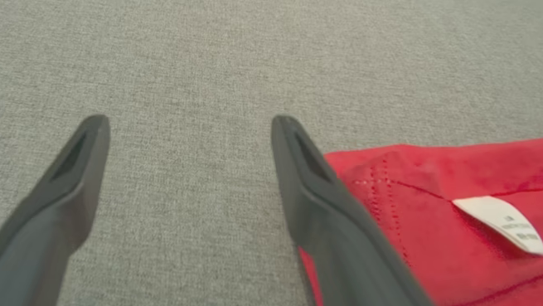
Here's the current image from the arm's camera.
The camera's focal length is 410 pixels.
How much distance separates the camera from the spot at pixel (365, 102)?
The spot at pixel (365, 102) lies at roughly 254 mm from the camera.
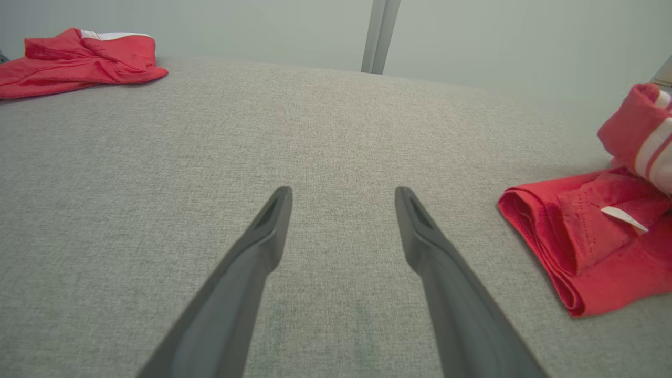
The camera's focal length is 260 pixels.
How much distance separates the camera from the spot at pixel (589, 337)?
The spot at pixel (589, 337) lies at roughly 159 mm from the camera.
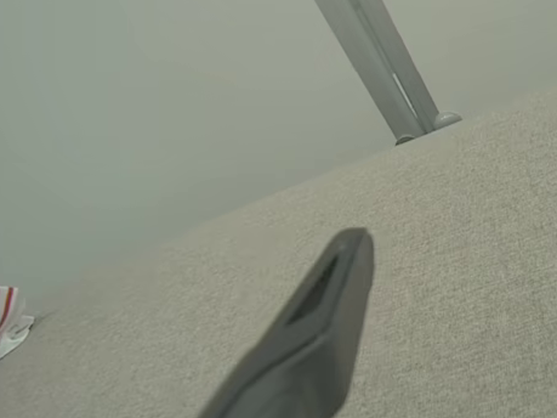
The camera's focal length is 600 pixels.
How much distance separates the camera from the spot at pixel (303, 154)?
The spot at pixel (303, 154) lies at roughly 892 mm from the camera.
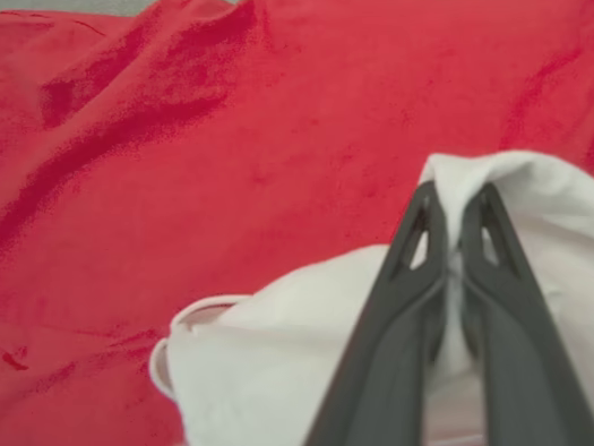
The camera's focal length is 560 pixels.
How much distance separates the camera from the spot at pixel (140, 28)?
The spot at pixel (140, 28) lies at roughly 259 mm from the camera.
